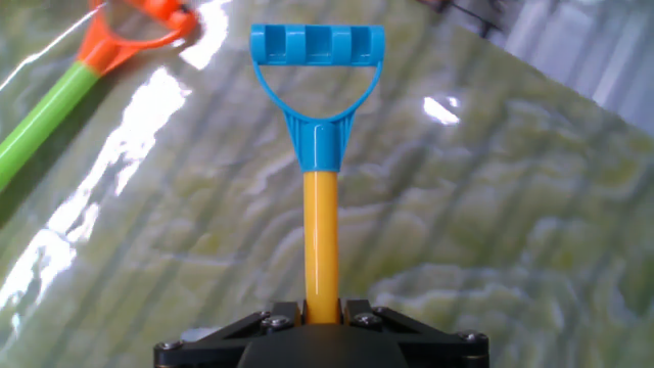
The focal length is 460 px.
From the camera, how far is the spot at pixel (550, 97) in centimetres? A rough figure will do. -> 37
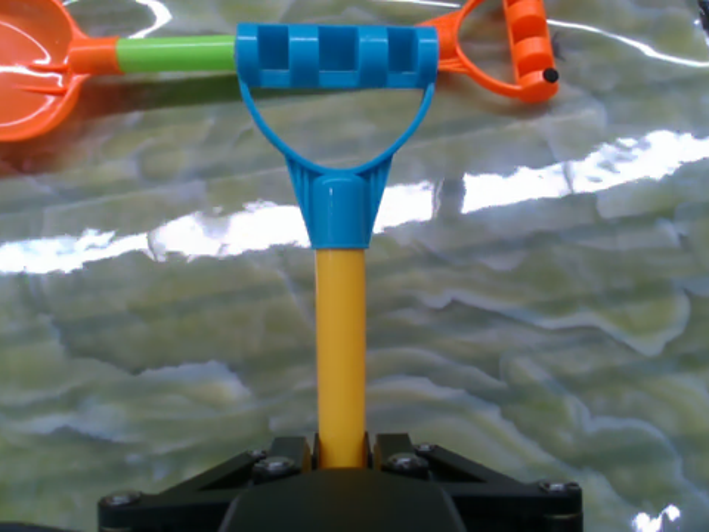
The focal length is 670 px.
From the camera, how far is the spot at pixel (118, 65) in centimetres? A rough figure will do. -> 39
